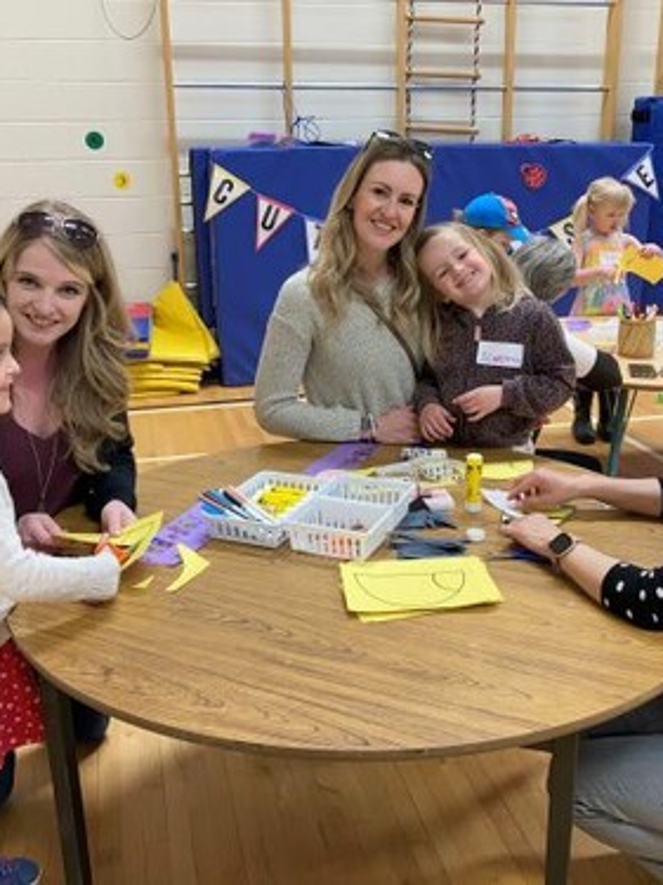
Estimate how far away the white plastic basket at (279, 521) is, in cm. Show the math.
Edge pixels: (209, 536), (316, 478)
Real size ≈ 21.7 cm
Size in pixels = √((316 − 209)² + (536 − 478)²) = 122 px
Focal length ≈ 930 px
Depth = focal length × real size ÷ size in pixels = 930 × 21.7 ÷ 122 = 165.4 cm
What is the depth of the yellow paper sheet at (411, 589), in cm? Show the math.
Edge pixels: (341, 590), (494, 580)
Real size ≈ 24.6 cm
Size in pixels = √((494 − 341)² + (590 − 580)²) = 153 px
Depth = focal length × real size ÷ size in pixels = 930 × 24.6 ÷ 153 = 149.5 cm
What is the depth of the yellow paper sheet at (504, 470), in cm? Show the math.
Edge pixels: (482, 471), (533, 468)
Real size ≈ 11.2 cm
Size in pixels = √((533 − 482)² + (471 − 468)²) = 51 px
Depth = focal length × real size ÷ size in pixels = 930 × 11.2 ÷ 51 = 204.2 cm
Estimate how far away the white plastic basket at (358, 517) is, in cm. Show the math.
Edge pixels: (287, 517), (404, 517)
Real size ≈ 20.9 cm
Size in pixels = 404 − 287 = 117 px
Depth = focal length × real size ÷ size in pixels = 930 × 20.9 ÷ 117 = 166.1 cm
